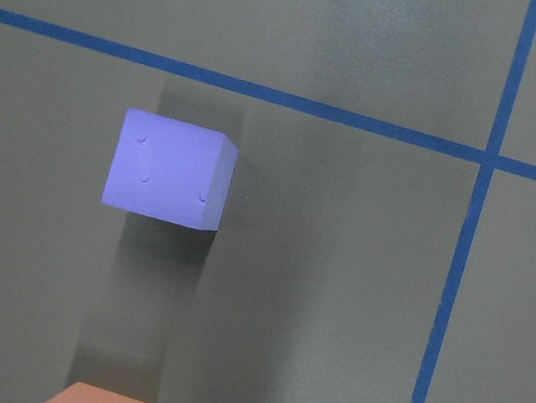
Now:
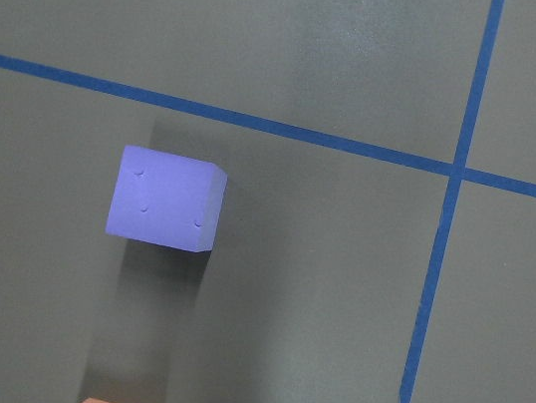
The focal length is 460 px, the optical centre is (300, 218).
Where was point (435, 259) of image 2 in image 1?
[460, 254]
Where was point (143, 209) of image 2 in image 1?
[145, 180]
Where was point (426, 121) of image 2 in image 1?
[459, 102]
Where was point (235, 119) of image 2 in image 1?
[250, 90]
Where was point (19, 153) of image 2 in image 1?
[17, 115]
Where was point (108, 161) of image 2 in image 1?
[111, 128]
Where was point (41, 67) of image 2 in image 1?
[45, 24]
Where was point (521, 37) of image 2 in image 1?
out of view
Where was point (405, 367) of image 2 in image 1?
[421, 369]
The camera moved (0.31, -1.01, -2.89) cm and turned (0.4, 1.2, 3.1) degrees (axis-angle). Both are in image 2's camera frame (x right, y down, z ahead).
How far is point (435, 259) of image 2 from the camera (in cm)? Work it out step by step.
Same point in image 1: (460, 254)
Lens distortion: small
Without the rotation = (460, 254) rotated by (-0.4, -1.2, -3.1) degrees = (451, 249)
Shift in x = 451 - 435 = 16 px
Pixels from centre = 451 - 300 = 151 px
Depth = (focal length * move right - pixels from centre * move ahead) / shift = (460 * 0.31 - 151 * (-2.89)) / 16 = (142.6 - (-436.39)) / 16 = 578.99 / 16 = 36.2 cm
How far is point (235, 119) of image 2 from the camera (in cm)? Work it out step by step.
Same point in image 1: (250, 90)
Lens distortion: small
Without the rotation = (250, 90) rotated by (-0.4, -1.2, -3.1) degrees = (234, 96)
Shift in y = 96 - 119 = -23 px
Pixels from centre = 96 - 218 = -122 px
Depth = (focal length * move down - pixels from centre * move ahead) / shift = (460 * (-1.01) - (-122) * (-2.89)) / (-23) = (-464.6 - 352.58) / (-23) = -817.18 / (-23) = 35.5 cm
